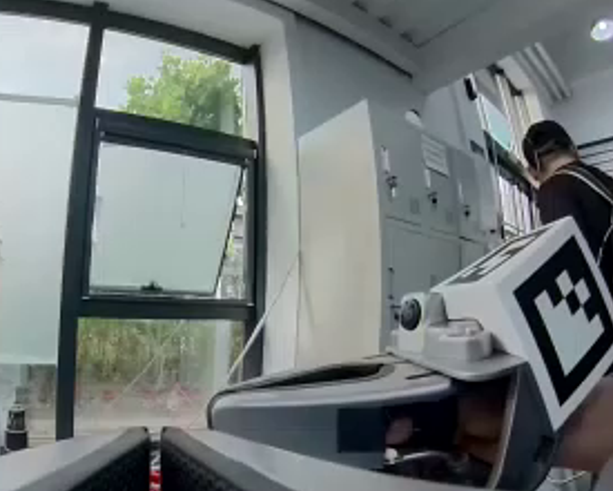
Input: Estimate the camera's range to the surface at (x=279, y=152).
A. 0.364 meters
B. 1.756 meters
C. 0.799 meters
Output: B
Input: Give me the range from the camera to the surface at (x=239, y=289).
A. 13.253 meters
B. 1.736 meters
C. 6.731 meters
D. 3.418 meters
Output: B
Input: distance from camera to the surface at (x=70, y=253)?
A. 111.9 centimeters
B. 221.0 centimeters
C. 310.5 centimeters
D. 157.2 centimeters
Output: A
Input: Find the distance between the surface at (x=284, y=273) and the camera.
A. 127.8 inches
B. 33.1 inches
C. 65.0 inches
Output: C
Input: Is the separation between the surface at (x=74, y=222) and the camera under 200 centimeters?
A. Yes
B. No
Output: A
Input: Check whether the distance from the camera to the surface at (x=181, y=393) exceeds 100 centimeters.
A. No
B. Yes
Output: B
